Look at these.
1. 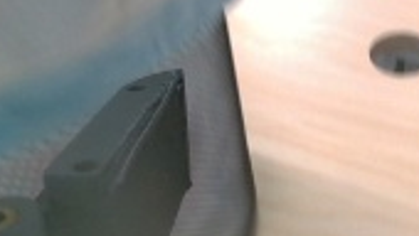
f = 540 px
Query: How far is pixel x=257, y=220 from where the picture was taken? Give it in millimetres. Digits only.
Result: 329
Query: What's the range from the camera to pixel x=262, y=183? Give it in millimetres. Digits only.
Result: 345
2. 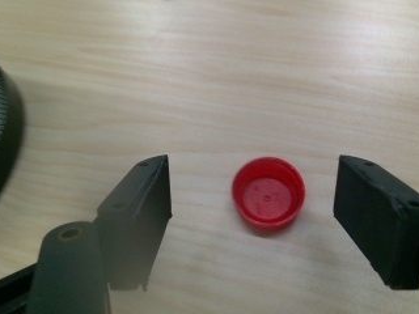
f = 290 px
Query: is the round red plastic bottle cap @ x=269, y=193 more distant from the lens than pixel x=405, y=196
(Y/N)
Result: Y
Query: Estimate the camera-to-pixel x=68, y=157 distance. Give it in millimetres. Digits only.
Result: 169
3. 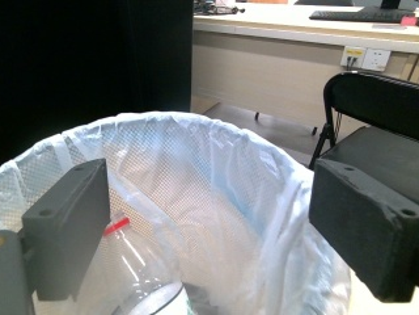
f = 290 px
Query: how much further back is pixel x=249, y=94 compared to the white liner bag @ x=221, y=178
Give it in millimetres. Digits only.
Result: 1524
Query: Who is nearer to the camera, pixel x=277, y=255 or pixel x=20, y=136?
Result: pixel x=277, y=255
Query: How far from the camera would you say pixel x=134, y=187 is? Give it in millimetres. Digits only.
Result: 289
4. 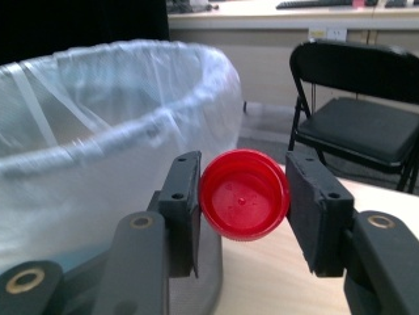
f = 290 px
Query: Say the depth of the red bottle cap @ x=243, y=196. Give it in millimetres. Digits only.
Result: 96
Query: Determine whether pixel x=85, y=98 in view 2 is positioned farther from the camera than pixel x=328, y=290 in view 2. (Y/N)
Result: Y
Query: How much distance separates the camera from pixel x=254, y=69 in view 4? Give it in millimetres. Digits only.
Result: 1698
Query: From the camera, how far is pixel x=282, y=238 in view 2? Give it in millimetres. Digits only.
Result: 127
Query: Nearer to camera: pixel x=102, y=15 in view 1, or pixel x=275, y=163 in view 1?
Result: pixel x=102, y=15 in view 1
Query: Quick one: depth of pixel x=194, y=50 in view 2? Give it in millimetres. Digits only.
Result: 198
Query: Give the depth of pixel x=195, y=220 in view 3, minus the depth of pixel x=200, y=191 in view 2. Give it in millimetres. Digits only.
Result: 178
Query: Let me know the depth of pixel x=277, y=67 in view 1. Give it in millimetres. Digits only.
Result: 415
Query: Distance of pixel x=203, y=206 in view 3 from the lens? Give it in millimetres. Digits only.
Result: 306
